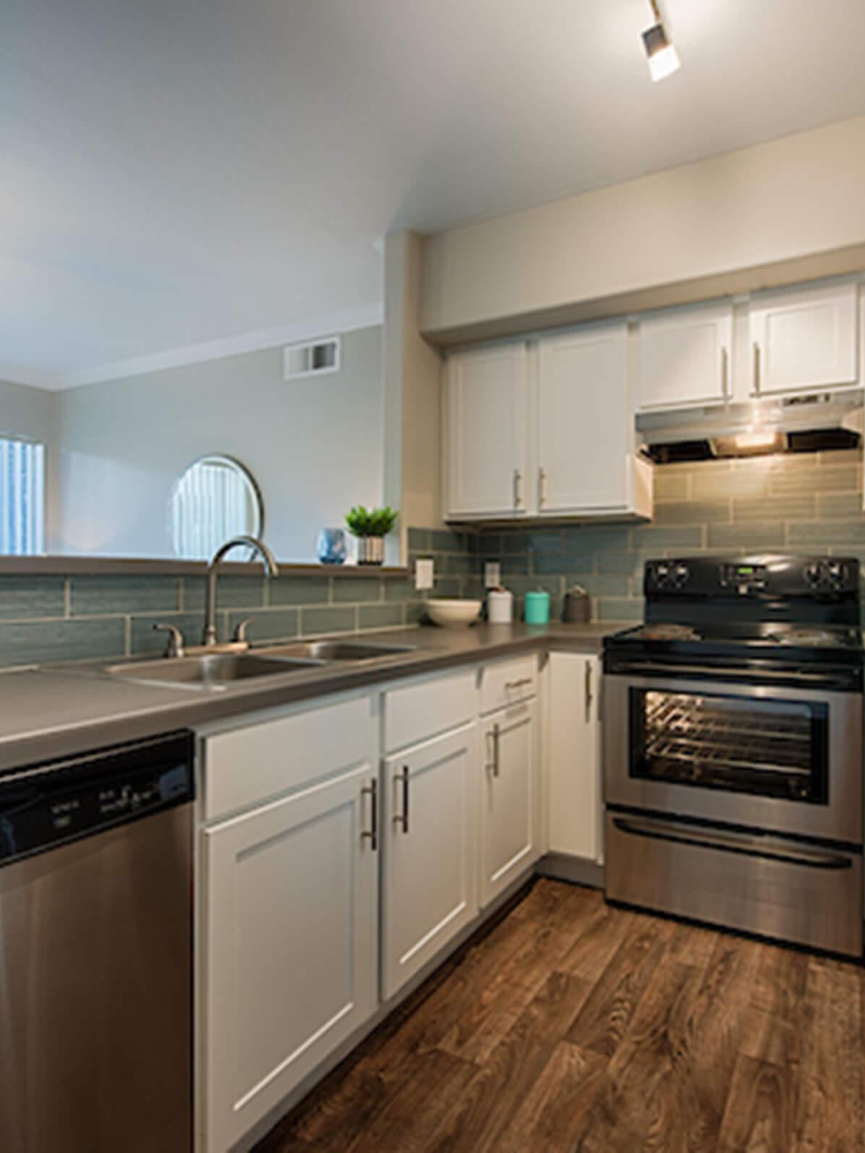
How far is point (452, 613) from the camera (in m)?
2.779
